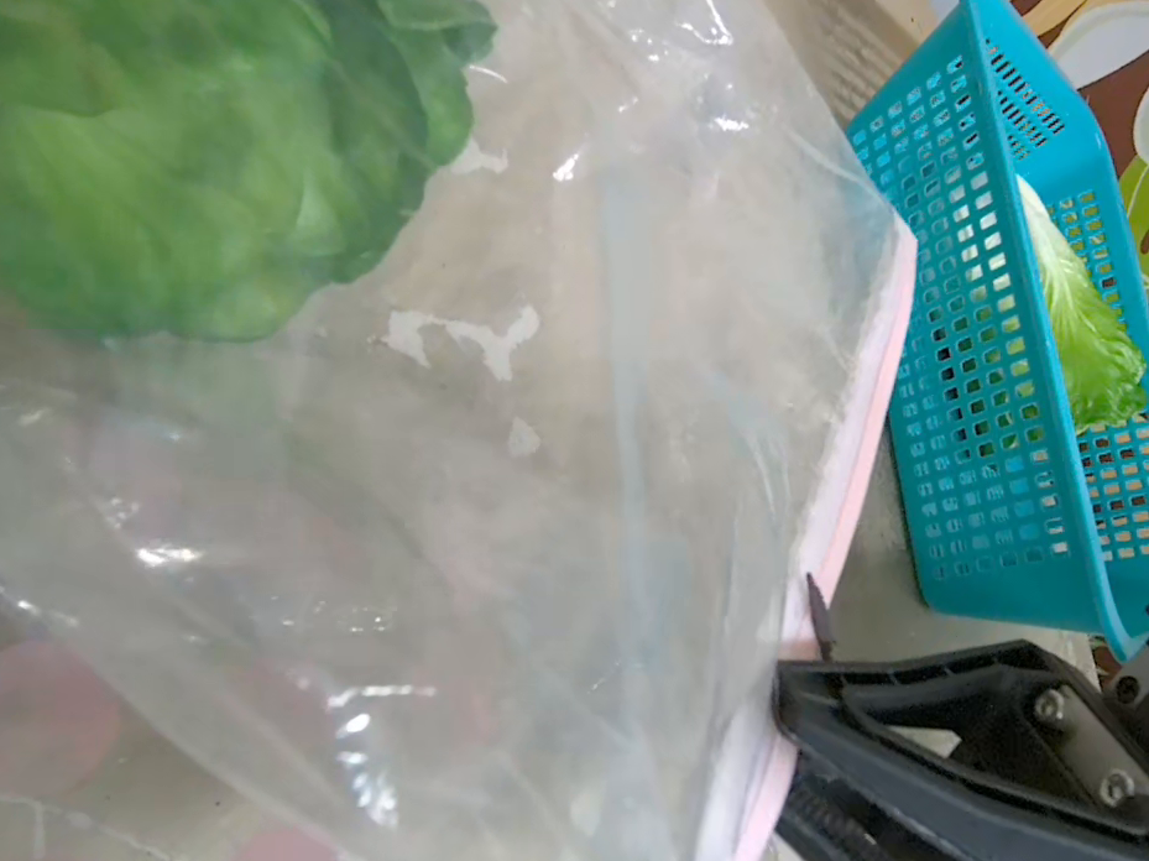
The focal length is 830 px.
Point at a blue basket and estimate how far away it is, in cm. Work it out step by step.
Location: (1055, 537)
Opposite edges: (939, 27), (1079, 630)
Apparent span = √((1079 − 939)² + (630 − 27)²) = 619 px
True span ≈ 30.1 cm
Distance = focal length × true span / apparent span = 830 × 30.1 / 619 = 40.4 cm
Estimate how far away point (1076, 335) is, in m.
0.51
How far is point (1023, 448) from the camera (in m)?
0.41
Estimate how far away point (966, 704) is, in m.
0.17
